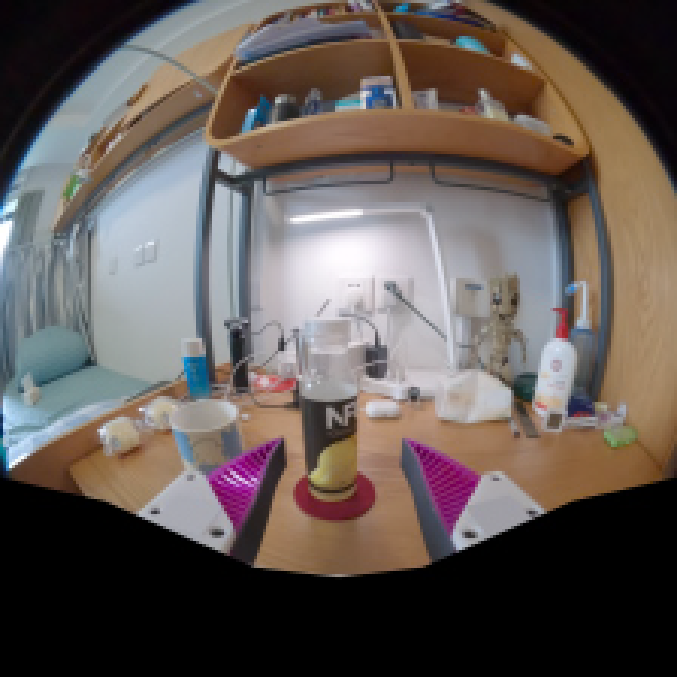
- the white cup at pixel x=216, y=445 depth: 23 cm
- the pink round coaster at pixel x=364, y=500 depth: 24 cm
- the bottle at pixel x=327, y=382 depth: 22 cm
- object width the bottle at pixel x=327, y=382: 5 cm
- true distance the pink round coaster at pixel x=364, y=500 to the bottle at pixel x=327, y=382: 14 cm
